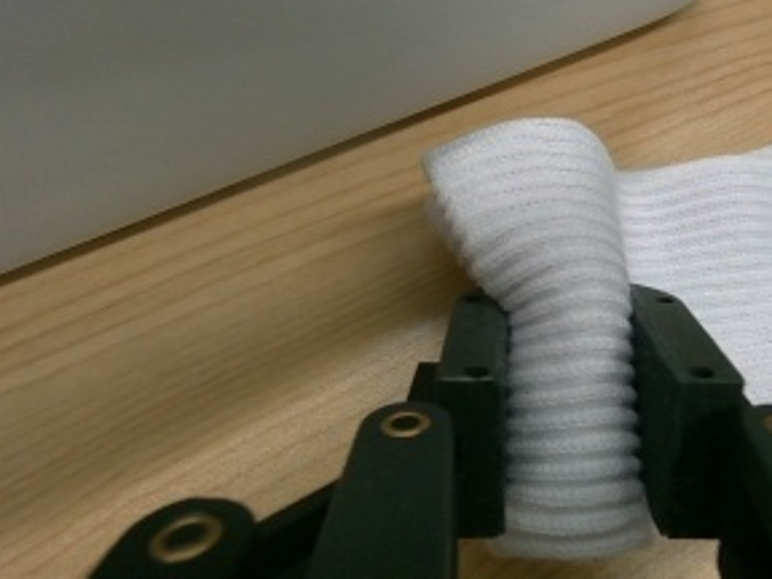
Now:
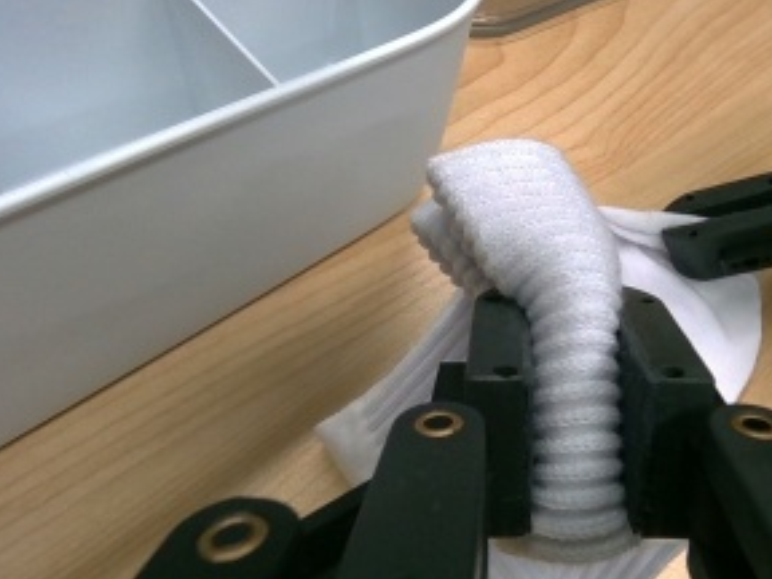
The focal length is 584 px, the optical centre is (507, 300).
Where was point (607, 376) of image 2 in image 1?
moved
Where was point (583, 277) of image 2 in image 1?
moved
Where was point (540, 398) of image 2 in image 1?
moved
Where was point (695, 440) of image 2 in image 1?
on the gripper
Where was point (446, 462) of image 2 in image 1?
on the gripper
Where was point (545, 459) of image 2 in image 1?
moved
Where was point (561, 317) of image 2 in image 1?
moved
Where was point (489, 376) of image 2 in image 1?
on the gripper
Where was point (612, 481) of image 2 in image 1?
moved
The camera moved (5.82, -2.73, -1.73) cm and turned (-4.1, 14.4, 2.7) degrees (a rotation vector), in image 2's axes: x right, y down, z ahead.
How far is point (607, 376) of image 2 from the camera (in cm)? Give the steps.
In image 1: it moved, so can't triangulate
Estimated depth ≈ 9.5 cm
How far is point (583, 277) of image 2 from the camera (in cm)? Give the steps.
In image 1: it moved, so can't triangulate
Estimated depth ≈ 10.3 cm
